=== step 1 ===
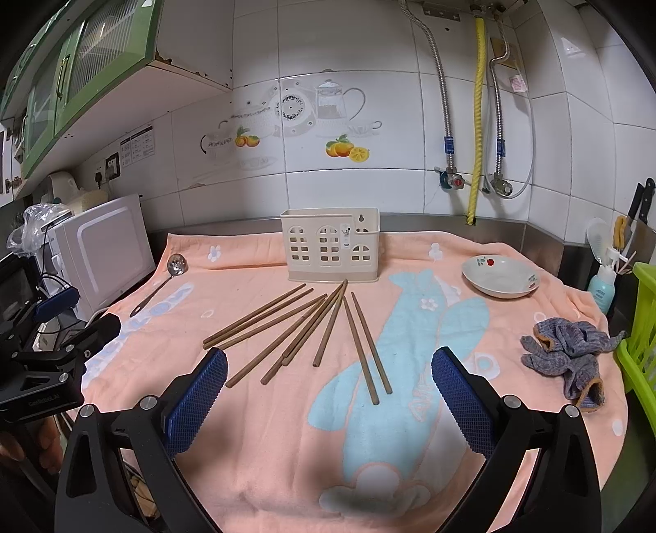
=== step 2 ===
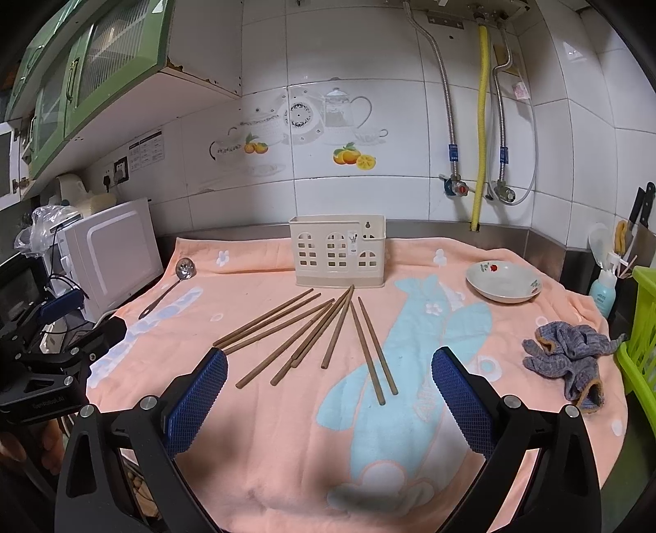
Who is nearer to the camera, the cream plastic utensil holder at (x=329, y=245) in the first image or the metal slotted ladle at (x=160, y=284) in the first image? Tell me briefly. That's the cream plastic utensil holder.
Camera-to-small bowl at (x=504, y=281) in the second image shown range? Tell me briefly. Depth: 0.48m.
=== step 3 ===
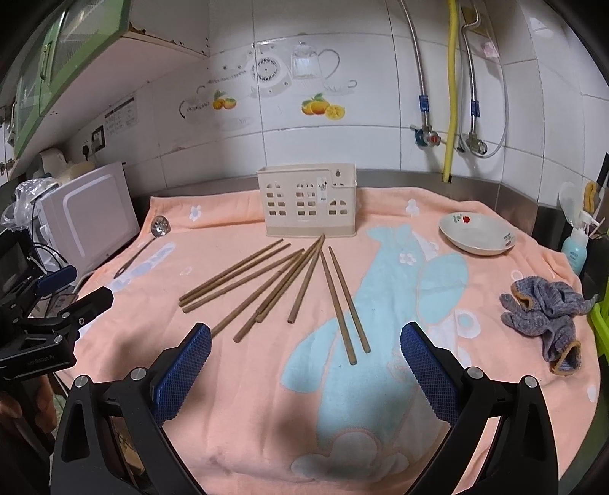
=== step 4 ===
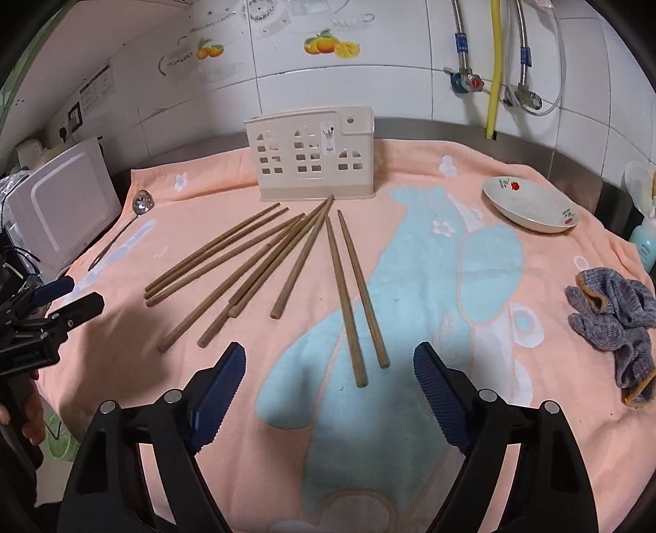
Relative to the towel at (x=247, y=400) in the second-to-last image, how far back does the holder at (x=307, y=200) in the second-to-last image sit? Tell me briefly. By about 0.25m.
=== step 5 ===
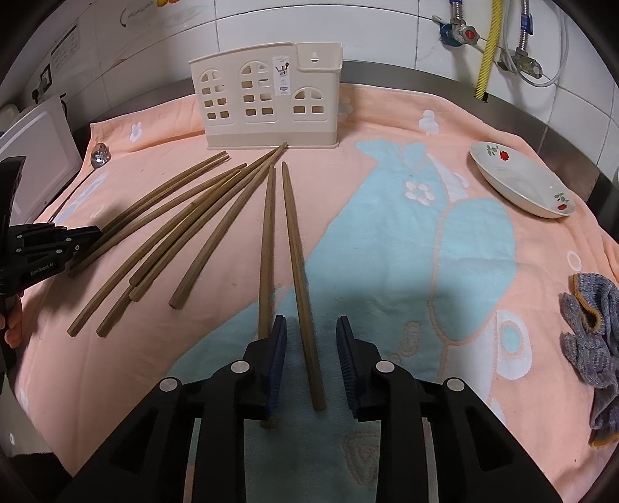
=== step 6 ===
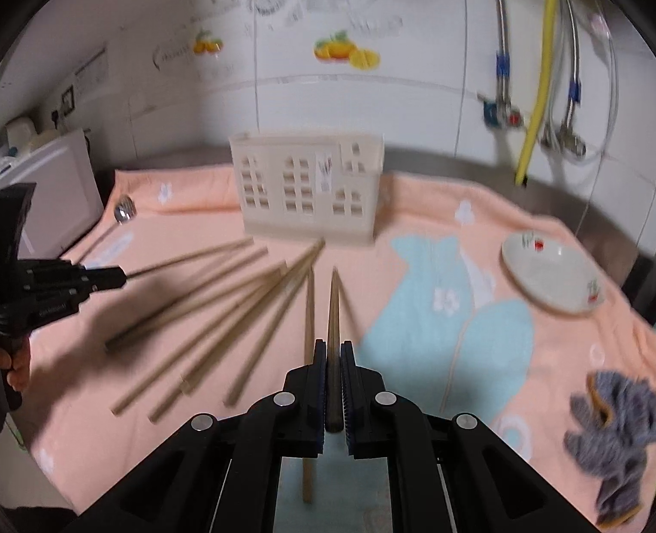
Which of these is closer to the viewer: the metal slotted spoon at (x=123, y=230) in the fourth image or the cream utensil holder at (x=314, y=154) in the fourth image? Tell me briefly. That would be the cream utensil holder.
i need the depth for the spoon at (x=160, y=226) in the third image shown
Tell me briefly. Its depth is about 0.58m.
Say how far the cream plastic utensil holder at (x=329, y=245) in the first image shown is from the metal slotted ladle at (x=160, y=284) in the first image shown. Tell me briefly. Roughly 0.46m.
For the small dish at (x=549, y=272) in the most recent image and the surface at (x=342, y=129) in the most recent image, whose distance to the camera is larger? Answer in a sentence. The surface at (x=342, y=129) in the most recent image is deeper.
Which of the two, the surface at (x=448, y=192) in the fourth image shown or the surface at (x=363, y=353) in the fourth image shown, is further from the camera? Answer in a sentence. The surface at (x=448, y=192) in the fourth image shown is deeper.
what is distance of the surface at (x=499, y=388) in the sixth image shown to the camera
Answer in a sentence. The surface at (x=499, y=388) in the sixth image shown sits about 0.18m away.
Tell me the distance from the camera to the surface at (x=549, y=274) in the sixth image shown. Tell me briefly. Around 0.29m.
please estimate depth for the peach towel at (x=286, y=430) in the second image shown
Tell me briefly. It's about 0.24m away.
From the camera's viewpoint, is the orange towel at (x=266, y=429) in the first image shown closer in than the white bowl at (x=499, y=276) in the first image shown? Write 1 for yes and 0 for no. 1
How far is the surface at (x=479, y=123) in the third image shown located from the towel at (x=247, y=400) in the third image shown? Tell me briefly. roughly 0.72m
